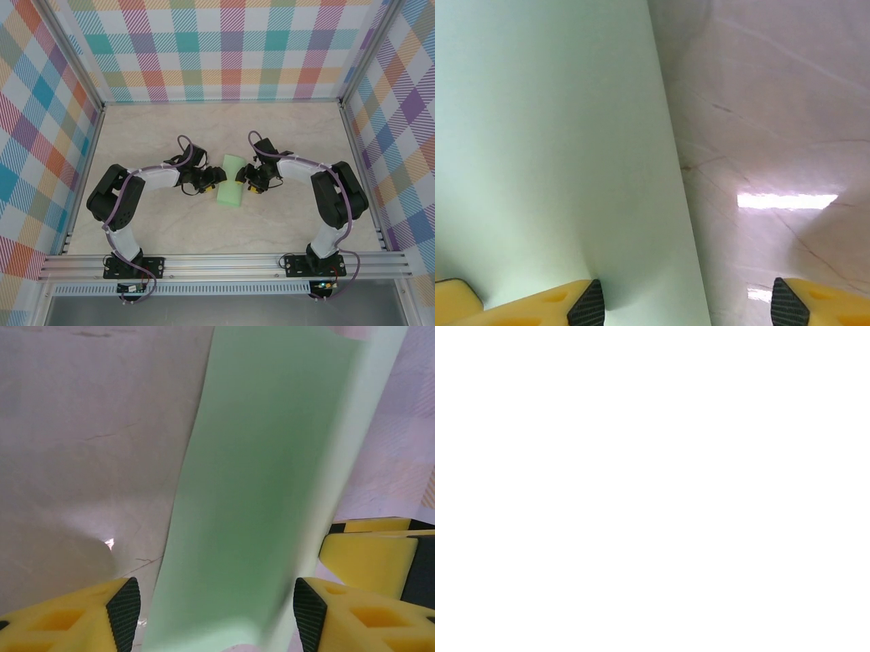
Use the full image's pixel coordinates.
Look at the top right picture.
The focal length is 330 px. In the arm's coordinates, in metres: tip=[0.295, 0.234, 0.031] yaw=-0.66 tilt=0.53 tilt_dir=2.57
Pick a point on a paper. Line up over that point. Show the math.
Paper: at (534, 136)
Where the gripper would land: (719, 248)
Gap right in the image ≈ -0.055 m
Gap up in the image ≈ 0.036 m
Image right, in the arm's axes = (cos(yaw), sin(yaw)) = (cos(-0.66), sin(-0.66)) = (0.790, -0.613)
Image up, in the arm's axes = (-sin(yaw), cos(yaw)) = (0.613, 0.790)
Move = gap right · image right + gap up · image up = -0.055 · (0.790, -0.613) + 0.036 · (0.613, 0.790) = (-0.021, 0.062) m
New position = tip + move = (0.295, 0.234) + (-0.021, 0.062) = (0.274, 0.296) m
Length of the move = √((-0.021)² + 0.062²) = 0.065 m
Already lined up (within 0.02 m)? 0.065 ≥ 0.02, so no
